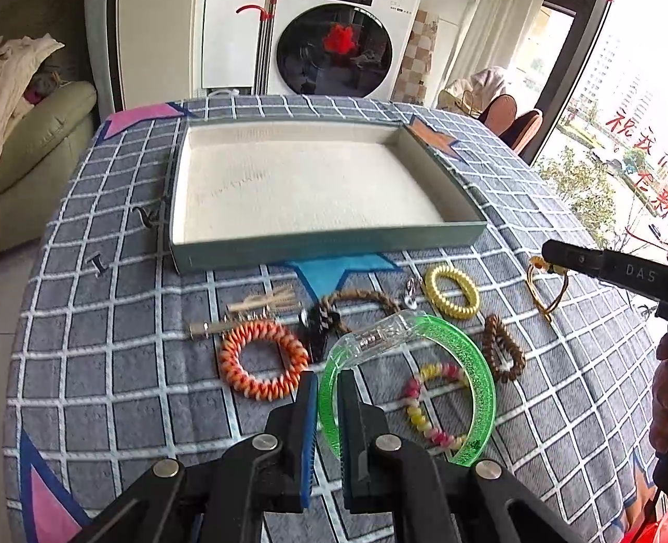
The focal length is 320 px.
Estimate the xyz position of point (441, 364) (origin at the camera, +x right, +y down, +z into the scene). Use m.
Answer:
(0.081, 0.068, 0.224)

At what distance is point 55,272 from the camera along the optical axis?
20.9cm

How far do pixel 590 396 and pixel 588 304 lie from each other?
0.139m

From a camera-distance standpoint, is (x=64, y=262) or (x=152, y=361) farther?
(x=64, y=262)

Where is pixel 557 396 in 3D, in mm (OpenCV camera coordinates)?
(203, 107, 221)

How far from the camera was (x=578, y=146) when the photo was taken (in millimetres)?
3471

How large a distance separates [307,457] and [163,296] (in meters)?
0.194

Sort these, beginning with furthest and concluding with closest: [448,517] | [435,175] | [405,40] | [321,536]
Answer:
[405,40] → [435,175] → [321,536] → [448,517]

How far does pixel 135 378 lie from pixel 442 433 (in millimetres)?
211

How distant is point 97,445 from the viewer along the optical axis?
5.51 inches

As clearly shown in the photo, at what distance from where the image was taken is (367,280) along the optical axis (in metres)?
0.264

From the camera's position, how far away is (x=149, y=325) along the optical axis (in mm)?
200

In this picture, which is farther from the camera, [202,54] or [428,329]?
[202,54]

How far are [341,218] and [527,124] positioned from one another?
1.039 metres

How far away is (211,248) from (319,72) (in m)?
1.279

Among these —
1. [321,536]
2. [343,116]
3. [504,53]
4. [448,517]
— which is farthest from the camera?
[504,53]

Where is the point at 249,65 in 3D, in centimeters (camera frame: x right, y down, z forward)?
(-35.2, -89.0, 113.0)

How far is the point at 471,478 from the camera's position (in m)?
0.057

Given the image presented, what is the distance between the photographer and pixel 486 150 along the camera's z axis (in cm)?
53.1

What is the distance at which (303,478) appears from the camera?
6.3 centimetres

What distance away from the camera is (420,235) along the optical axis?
0.281 metres

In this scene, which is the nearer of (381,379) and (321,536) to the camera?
(321,536)

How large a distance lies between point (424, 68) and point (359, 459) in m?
1.671
